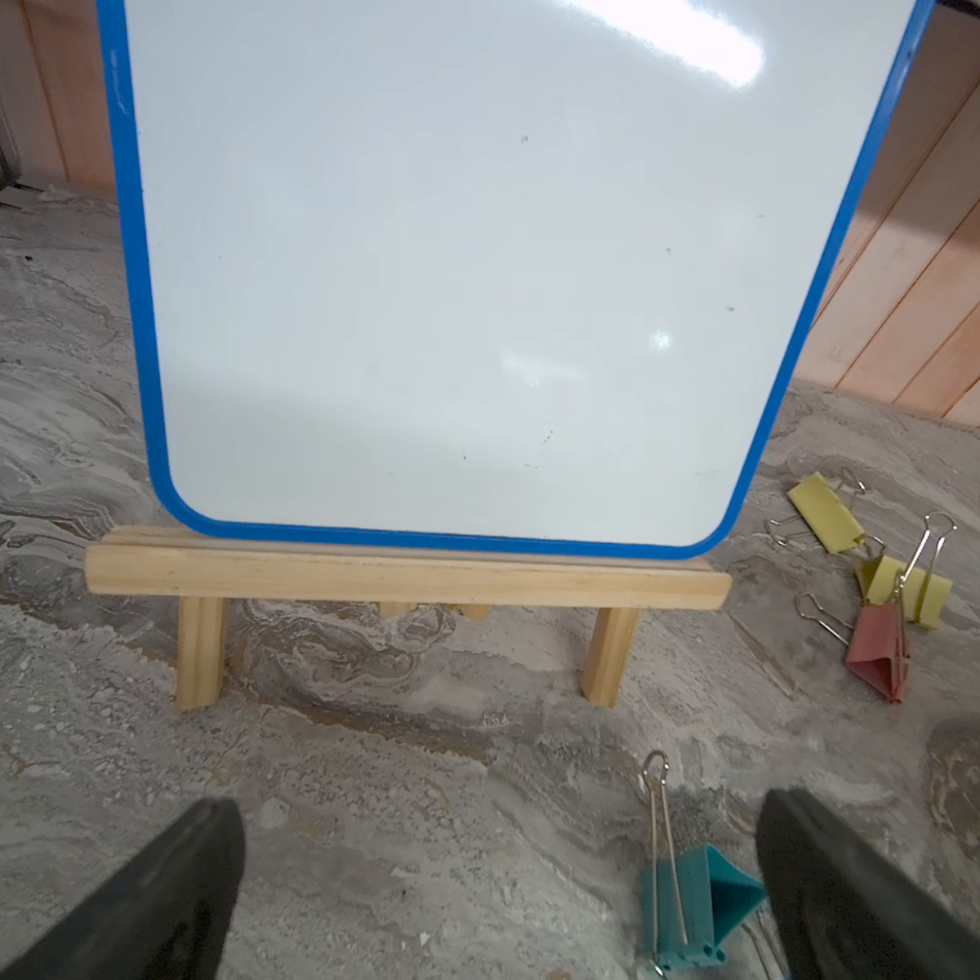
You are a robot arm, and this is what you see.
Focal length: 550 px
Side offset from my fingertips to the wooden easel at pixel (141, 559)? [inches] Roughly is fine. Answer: Left by 4 in
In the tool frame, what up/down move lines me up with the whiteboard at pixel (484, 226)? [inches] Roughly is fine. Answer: Up by 3 in
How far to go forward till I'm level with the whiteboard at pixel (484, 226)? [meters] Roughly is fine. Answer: 0.11 m
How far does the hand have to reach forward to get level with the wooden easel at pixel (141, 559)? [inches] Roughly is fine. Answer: 3 in
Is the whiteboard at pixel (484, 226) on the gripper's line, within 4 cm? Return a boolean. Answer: False
